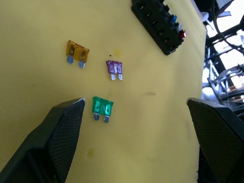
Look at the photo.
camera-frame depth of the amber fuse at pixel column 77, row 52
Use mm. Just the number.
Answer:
126
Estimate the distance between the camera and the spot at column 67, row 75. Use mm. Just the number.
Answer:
115
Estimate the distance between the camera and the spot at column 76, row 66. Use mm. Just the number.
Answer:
123
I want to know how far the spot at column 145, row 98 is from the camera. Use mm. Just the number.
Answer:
170
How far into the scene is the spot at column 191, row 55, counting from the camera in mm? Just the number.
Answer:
337
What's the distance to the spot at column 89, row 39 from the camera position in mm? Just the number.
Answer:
142
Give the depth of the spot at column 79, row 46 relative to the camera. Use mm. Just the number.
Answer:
128
